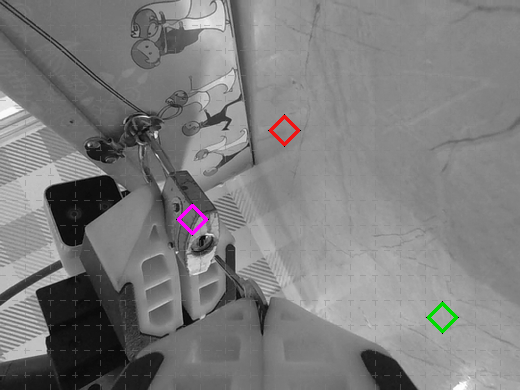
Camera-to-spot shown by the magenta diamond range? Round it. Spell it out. Eleven centimetres
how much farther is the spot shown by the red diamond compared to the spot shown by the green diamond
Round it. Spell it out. Five centimetres
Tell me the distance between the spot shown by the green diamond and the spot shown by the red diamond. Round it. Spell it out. Ten centimetres
